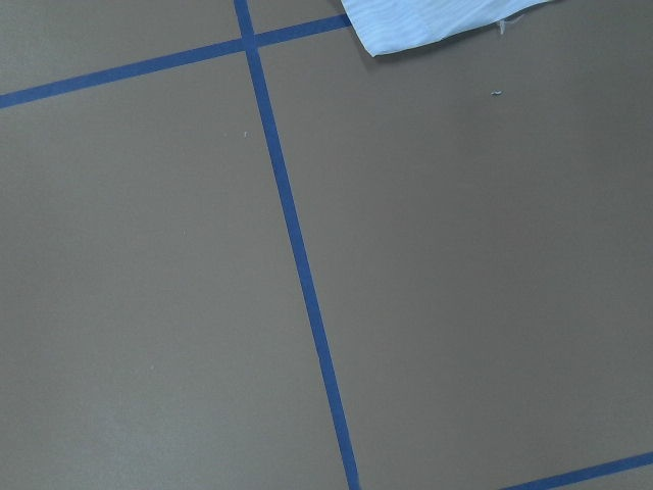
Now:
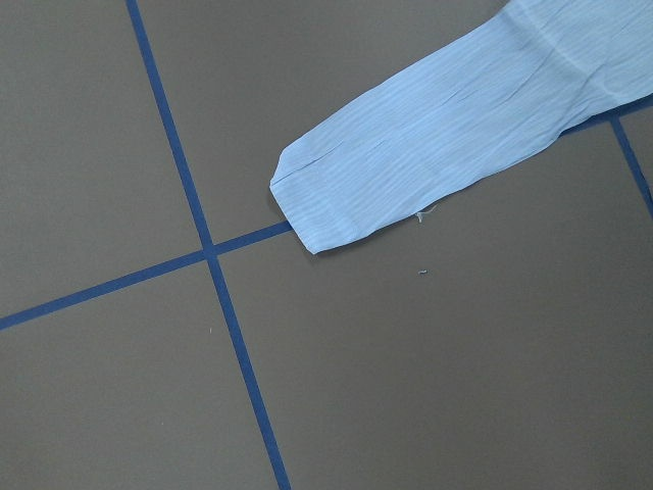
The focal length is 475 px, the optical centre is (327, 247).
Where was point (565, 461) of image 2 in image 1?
[620, 318]
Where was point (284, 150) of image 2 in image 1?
out of view
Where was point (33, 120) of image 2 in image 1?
out of view
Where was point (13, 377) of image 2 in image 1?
[14, 164]
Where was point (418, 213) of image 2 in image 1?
[501, 22]
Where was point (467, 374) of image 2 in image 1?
[530, 213]
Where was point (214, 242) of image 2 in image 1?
[256, 31]
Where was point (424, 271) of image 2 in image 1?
[498, 92]
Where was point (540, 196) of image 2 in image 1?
[644, 19]
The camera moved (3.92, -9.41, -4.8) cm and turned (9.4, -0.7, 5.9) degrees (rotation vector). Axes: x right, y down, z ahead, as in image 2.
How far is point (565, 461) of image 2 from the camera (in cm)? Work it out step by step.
Same point in image 1: (620, 318)
Lens distortion: small
Corrected for the turn = (620, 318) rotated by (-9.4, 0.7, -5.9) degrees = (648, 368)
Disparity in y = 368 - 461 = -93 px
Pixels from centre = 368 - 247 = 121 px
Depth = (focal length · move down - pixels from centre · move ahead) / disparity = (475 · (-9.41) - 121 · (-4.8)) / (-93) = (-4469.75 - (-580.8)) / (-93) = -3888.95 / (-93) = 41.8 cm
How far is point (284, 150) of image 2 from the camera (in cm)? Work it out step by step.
Same point in image 1: out of view, so can't triangulate
Depth by eye ≈ 44.5 cm
